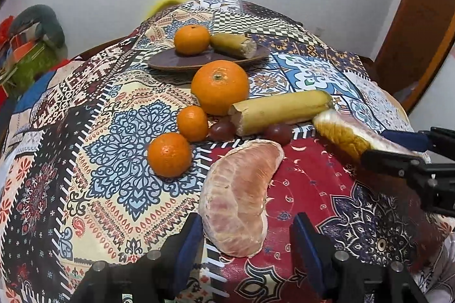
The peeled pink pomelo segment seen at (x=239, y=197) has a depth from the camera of 12.6 cm.
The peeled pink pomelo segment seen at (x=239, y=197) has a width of 4.5 cm.
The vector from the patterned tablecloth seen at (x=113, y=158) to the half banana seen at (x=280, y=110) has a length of 16.3 cm.
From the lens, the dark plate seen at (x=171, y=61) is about 26.1 cm away.
